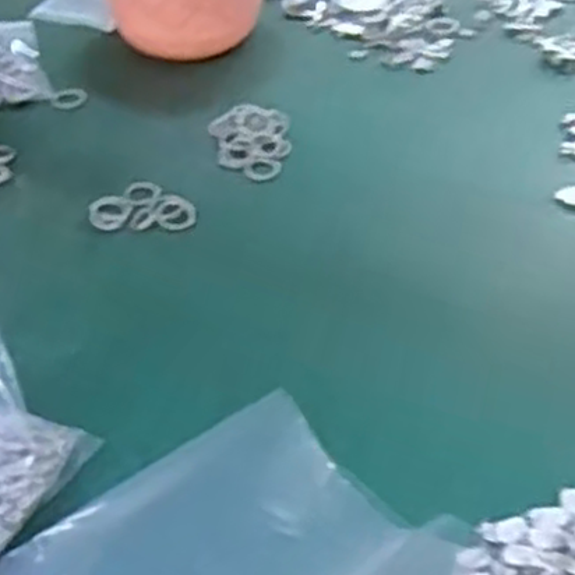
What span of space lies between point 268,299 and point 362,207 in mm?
101

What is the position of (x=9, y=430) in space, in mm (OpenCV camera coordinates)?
(-121, 63, 431)

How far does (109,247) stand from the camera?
59.1 cm

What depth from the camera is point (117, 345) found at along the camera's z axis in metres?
0.535

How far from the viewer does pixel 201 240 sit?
0.605 m

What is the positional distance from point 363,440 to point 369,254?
0.502 feet

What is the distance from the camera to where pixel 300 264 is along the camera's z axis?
593 millimetres

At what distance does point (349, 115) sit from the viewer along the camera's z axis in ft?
2.295

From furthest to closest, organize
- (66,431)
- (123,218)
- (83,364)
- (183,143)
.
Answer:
(183,143) → (123,218) → (83,364) → (66,431)

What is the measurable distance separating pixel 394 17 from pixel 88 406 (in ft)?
1.466

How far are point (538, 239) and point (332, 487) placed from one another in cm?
23.2

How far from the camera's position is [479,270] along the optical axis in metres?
0.592

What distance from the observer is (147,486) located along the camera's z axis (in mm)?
446

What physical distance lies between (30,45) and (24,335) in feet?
1.030

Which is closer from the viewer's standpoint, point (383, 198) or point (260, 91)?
point (383, 198)

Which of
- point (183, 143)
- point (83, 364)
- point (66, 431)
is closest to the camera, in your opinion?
point (66, 431)

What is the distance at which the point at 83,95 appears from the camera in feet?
2.344

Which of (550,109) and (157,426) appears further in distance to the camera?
(550,109)

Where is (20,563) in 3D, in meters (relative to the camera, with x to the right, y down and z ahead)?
(-0.113, 0.116, 0.416)

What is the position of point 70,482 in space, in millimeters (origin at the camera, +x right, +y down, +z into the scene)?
(-98, 88, 451)

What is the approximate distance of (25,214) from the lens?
607 mm

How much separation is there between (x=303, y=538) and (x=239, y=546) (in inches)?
1.09

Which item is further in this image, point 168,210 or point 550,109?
point 550,109
